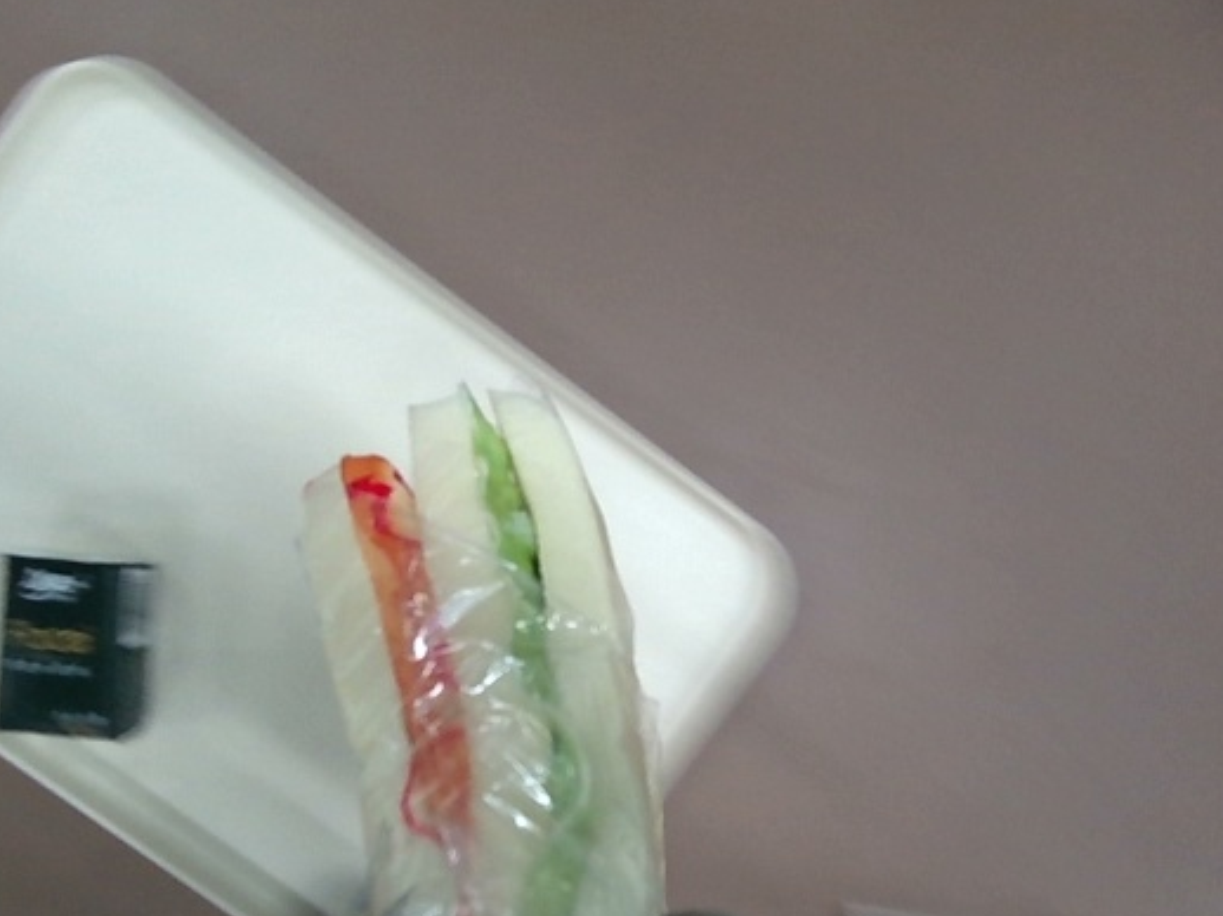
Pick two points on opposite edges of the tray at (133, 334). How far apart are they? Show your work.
True size ≈ 27.5 cm
Edges: (74, 803), (453, 296)
Apparent size = √((453 − 74)² + (803 − 296)²) = 633 px
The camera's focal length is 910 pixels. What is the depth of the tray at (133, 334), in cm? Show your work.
Depth = focal length × true size / apparent size = 910 × 27.5 / 633 = 39.5 cm
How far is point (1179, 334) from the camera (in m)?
0.40
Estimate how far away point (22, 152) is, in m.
0.38
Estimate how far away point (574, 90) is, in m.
0.39
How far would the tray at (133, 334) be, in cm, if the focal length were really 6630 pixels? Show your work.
Depth = focal length × true size / apparent size = 6630 × 27.5 / 633 = 288.0 cm
